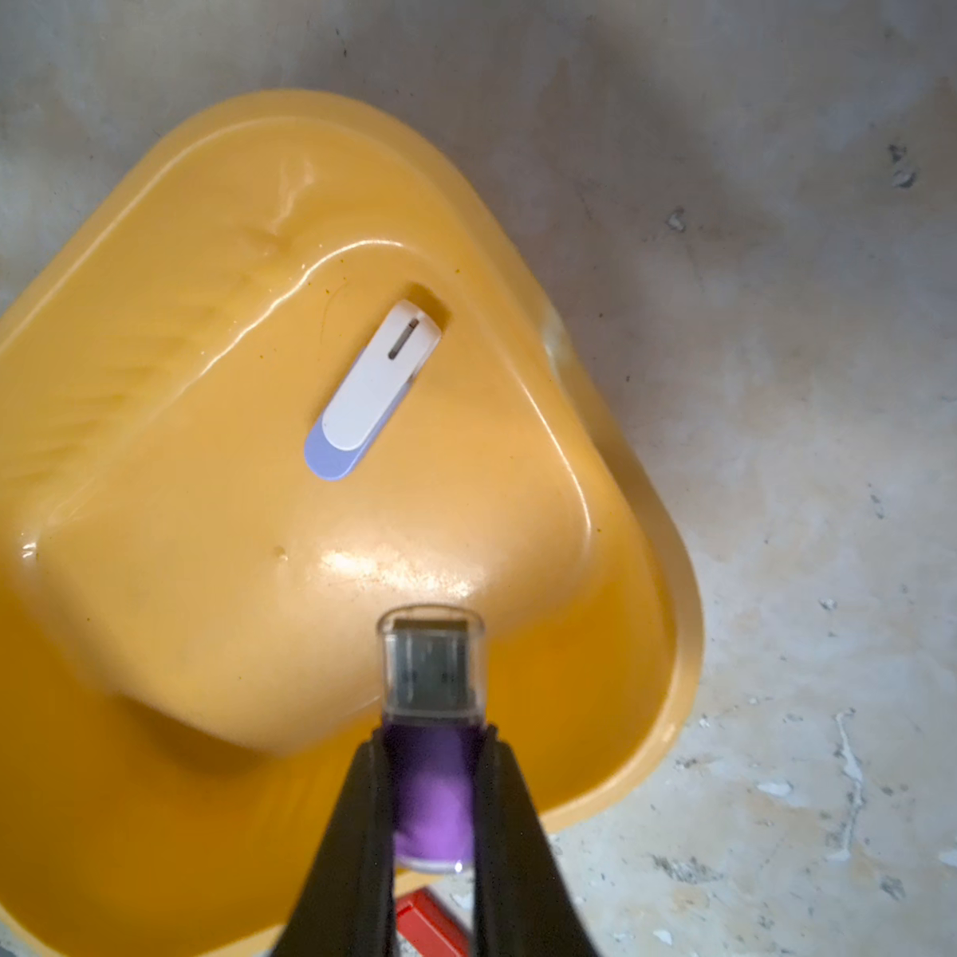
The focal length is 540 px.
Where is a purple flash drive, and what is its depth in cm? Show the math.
Position in the image: (432, 663)
Opposite edges: (384, 740), (481, 737)
Span in pixels = √((481 - 384)² + (740 - 737)²) = 97 px
Real span ≈ 1.4 cm
Distance from the camera = focal length × real span / span in pixels = 540 × 1.4 / 97 = 7.8 cm
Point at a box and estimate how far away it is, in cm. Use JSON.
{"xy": [136, 539], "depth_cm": 20.4}
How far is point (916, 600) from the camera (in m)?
0.161
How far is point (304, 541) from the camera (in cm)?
19.1
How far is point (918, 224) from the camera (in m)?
0.139
